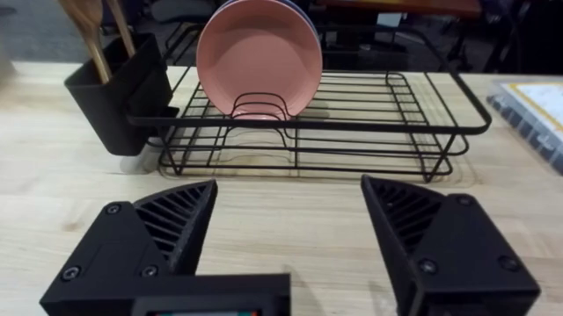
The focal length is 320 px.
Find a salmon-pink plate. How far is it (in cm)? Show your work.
Position in the image: (259, 47)
Edges: (197, 59), (321, 59)
Size in the image = 321 - 197 = 124 px
Real size ≈ 17.3 cm
Distance = focal length × real size / size in the image = 320 × 17.3 / 124 = 44.6 cm
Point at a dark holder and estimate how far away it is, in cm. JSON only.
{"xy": [135, 95], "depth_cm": 38.5}
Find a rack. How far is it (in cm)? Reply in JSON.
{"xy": [368, 130], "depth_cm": 33.1}
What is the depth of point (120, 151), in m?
0.39
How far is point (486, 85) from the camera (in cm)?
59.3
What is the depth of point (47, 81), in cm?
60.8
